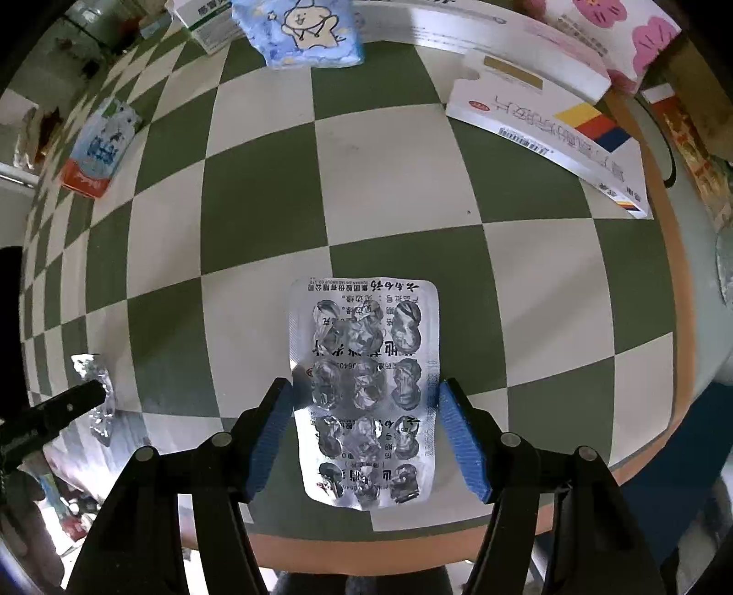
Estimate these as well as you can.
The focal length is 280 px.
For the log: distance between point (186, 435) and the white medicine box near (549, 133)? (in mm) 289 millimetres.
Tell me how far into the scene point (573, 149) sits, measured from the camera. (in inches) 4 inches.
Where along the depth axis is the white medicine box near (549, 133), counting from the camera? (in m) 0.11 metres.
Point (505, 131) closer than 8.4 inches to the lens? Yes.
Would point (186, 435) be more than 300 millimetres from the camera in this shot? No.
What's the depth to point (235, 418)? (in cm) 14 centimetres.
